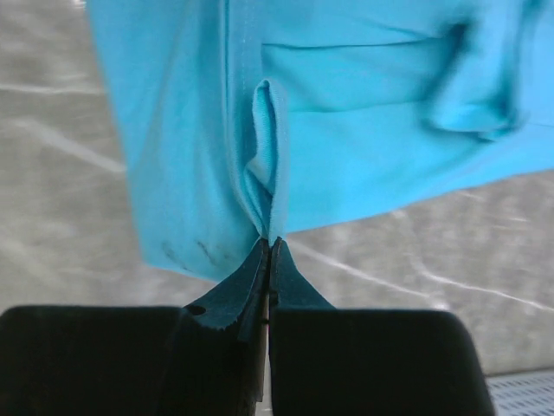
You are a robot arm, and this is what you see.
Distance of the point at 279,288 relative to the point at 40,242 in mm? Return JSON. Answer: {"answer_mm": 193}
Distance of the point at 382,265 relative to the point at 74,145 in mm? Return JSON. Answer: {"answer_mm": 239}
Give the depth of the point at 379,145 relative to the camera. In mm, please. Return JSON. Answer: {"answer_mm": 237}
